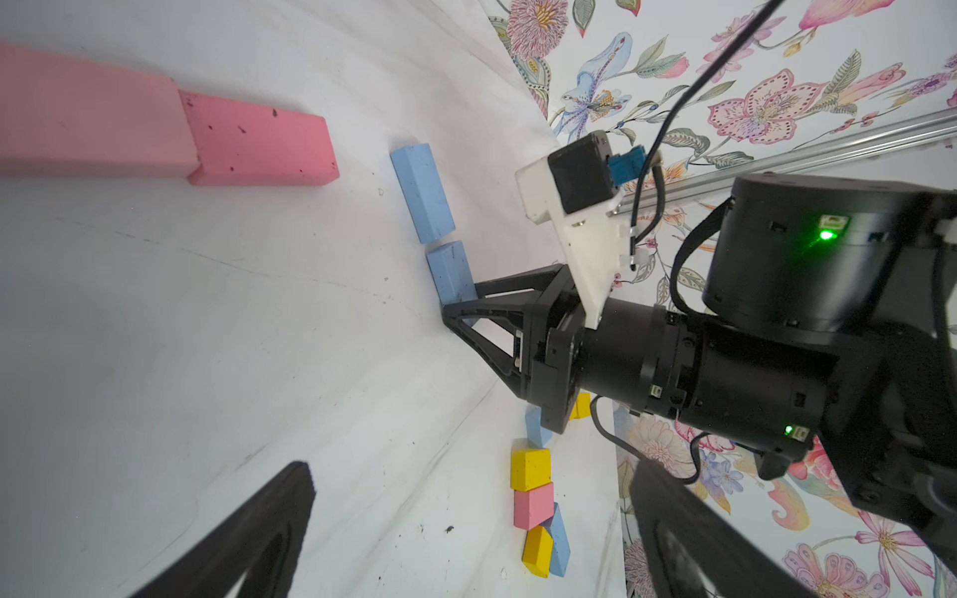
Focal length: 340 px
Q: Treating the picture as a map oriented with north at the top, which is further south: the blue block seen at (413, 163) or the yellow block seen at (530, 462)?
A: The yellow block.
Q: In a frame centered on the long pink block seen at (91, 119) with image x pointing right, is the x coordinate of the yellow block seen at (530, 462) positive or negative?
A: Positive.
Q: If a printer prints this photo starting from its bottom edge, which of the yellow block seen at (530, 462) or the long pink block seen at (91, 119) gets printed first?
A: The yellow block.
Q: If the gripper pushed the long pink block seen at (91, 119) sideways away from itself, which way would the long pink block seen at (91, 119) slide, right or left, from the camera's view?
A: Left.
